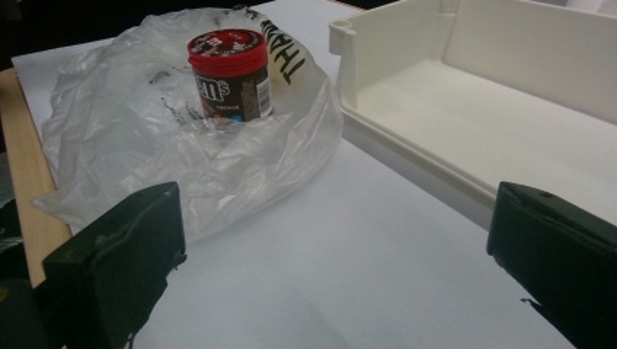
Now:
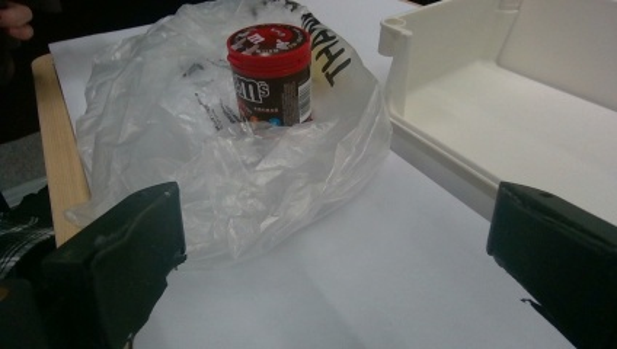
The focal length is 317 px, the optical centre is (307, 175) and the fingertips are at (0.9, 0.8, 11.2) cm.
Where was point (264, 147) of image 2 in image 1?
[225, 140]
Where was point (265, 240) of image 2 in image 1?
[224, 216]
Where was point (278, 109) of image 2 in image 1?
[239, 106]
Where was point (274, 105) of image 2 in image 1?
[235, 103]
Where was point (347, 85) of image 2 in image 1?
[301, 82]
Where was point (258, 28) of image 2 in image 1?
[217, 33]
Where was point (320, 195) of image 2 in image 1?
[275, 176]
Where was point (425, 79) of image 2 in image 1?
[377, 76]
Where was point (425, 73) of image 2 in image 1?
[376, 71]
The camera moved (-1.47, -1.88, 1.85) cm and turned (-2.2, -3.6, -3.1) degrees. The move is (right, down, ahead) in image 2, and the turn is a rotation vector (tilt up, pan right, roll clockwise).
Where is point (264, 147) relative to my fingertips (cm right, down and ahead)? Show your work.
In image 1: (225, 140)
Lens distortion: small
Corrected for the turn = (225, 140) rotated by (2.2, 3.6, 3.1) degrees = (248, 124)
Shift in y = 124 - 147 = -23 px
Pixels from centre = 124 - 175 = -51 px
Depth = (focal length · move down - pixels from centre · move ahead) / shift = (317 · (-1.88) - (-51) · 1.85) / (-23) = (-595.96 - (-94.35)) / (-23) = -501.61 / (-23) = 21.8 cm
Right of the camera = (x - centre x) · depth / focal length = (264 - 307) · 21.8 / 317 = -3.0 cm
Down from the camera = (y - centre y) · depth / focal length = (147 - 175) · 21.8 / 317 = -1.9 cm
Offset = (right, down, depth) - fingertips = (-3.0, -1.9, 21.8) - (0.9, 0.8, 11.2) = (-3.9, -2.7, 10.6) cm
Would closing now pinch that exact spot? no
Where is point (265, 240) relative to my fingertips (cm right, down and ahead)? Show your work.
In image 1: (224, 216)
Lens distortion: small
Corrected for the turn = (224, 216) rotated by (2.2, 3.6, 3.1) degrees = (244, 199)
Shift in y = 199 - 240 = -41 px
Pixels from centre = 199 - 175 = 24 px
Depth = (focal length · move down - pixels from centre · move ahead) / shift = (317 · (-1.88) - 24 · 1.85) / (-41) = (-595.96 - 44.4) / (-41) = -640.36 / (-41) = 15.6 cm
Right of the camera = (x - centre x) · depth / focal length = (265 - 307) · 15.6 / 317 = -2.1 cm
Down from the camera = (y - centre y) · depth / focal length = (240 - 175) · 15.6 / 317 = 3.2 cm
Offset = (right, down, depth) - fingertips = (-2.1, 3.2, 15.6) - (0.9, 0.8, 11.2) = (-3.0, 2.4, 4.4) cm
Would closing now pinch that exact spot? no
